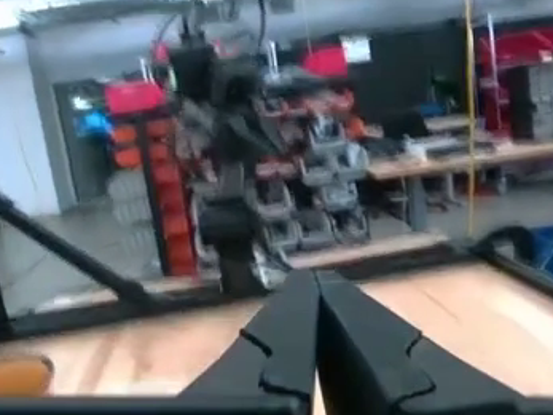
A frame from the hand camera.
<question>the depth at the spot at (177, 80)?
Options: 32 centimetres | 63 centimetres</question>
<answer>63 centimetres</answer>
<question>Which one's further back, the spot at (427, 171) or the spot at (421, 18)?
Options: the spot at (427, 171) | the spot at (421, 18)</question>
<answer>the spot at (421, 18)</answer>
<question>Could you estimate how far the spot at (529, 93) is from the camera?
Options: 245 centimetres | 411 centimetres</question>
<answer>245 centimetres</answer>
